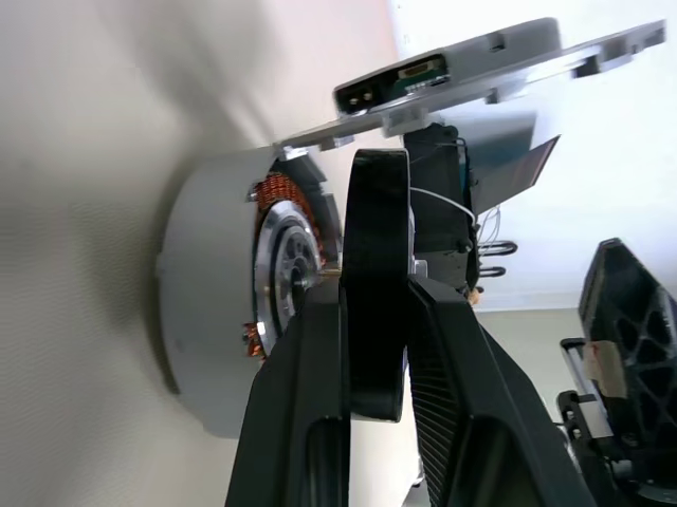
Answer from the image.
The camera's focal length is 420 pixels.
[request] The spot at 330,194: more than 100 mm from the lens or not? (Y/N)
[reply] Y
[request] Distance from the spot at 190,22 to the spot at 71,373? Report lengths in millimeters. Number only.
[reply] 117
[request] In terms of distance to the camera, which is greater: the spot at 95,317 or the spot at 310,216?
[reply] spot at 310,216
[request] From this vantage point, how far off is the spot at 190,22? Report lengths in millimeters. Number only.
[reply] 139
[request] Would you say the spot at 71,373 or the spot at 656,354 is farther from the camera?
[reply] spot at 656,354
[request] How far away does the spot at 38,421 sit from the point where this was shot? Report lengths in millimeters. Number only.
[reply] 81
